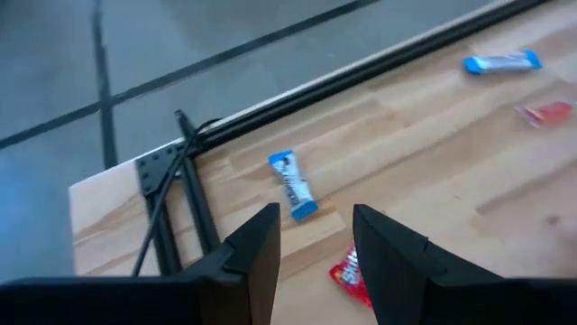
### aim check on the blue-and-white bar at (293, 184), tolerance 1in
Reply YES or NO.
NO

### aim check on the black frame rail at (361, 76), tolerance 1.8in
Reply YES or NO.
NO

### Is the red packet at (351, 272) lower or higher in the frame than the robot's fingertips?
lower

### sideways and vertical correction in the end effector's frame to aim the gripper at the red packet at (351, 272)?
right: 2.2in, then down: 6.4in

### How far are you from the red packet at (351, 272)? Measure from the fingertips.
~9.3in

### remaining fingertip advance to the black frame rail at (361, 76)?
~14.2in

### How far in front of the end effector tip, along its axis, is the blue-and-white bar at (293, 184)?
~9.4in

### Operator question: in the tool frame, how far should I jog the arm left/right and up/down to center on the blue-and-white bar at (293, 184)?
left: 0.3in, then down: 3.6in

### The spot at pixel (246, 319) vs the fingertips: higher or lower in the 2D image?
lower

